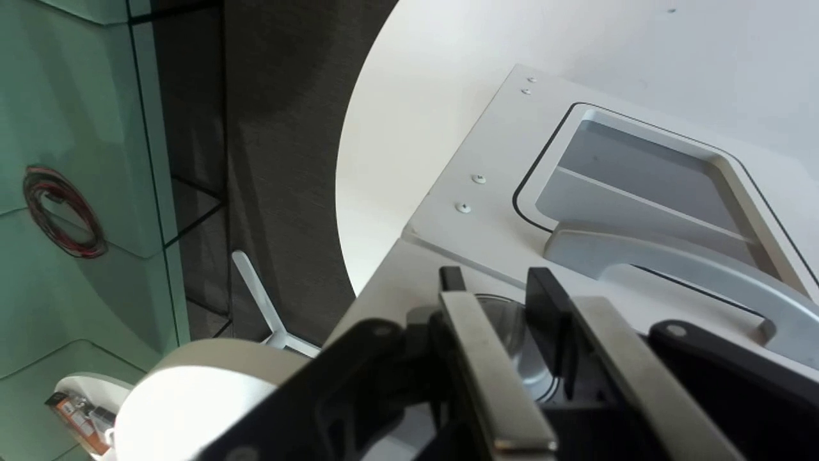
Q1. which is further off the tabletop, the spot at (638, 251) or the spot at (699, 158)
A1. the spot at (638, 251)

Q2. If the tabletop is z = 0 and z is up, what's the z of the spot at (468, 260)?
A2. about 35.3 cm

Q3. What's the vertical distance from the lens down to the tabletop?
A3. about 51.5 cm

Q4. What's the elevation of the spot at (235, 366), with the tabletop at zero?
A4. about 44.3 cm

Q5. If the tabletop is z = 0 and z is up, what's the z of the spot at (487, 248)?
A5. about 34.1 cm

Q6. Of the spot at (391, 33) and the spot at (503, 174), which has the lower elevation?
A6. the spot at (391, 33)

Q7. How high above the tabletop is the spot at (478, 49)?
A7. about 0.0 cm

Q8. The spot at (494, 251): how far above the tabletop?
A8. about 34.1 cm

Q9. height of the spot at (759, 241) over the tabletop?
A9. about 21.0 cm

